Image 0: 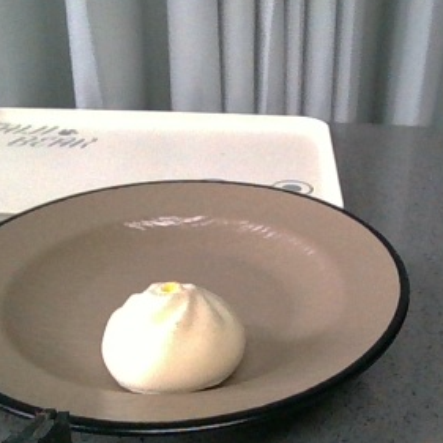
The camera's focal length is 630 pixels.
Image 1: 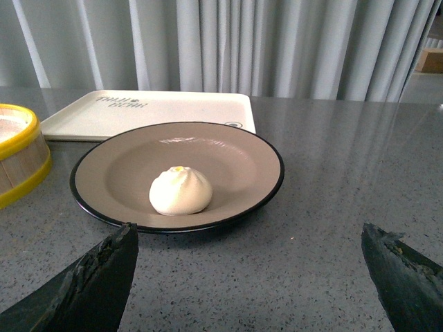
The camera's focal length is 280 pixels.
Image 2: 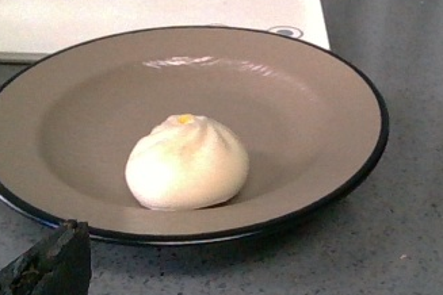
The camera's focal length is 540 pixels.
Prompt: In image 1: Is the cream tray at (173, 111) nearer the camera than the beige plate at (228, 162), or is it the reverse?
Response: the beige plate

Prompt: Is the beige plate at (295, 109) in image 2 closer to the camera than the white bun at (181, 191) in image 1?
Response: no

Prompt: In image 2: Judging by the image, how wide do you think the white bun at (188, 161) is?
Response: 5.6 centimeters

